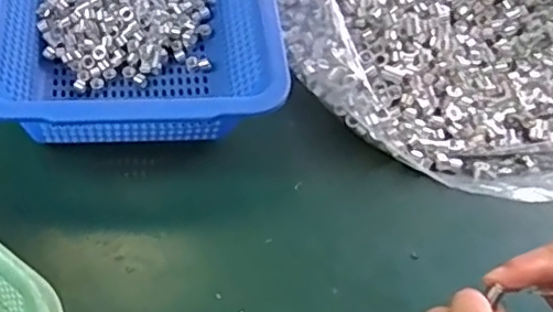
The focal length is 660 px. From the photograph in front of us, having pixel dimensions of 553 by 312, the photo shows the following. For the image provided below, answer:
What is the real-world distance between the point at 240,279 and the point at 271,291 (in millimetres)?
24

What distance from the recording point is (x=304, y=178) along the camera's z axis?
57.2 centimetres

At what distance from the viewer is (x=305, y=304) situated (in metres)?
0.519

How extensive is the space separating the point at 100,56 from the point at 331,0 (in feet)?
0.707

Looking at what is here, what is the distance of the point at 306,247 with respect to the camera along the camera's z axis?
1.786ft

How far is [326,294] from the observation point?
52.7 cm

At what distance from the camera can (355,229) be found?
1.838ft

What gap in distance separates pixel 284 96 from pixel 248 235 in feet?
0.400

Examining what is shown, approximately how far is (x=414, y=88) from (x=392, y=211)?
0.358 feet

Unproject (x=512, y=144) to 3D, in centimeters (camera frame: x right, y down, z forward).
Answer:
(19.5, -1.2, 61.8)

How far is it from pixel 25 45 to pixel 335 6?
0.920 feet

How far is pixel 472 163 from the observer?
601mm

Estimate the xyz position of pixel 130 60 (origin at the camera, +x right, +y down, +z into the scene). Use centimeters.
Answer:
(-13.3, -8.8, 59.0)

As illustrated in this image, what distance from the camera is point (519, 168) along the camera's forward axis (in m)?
0.611

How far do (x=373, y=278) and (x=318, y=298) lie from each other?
4.7cm

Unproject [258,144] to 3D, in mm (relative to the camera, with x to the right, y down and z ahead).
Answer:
(-17, -10, 573)

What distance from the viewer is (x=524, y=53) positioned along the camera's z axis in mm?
652

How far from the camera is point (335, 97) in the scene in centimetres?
59.4
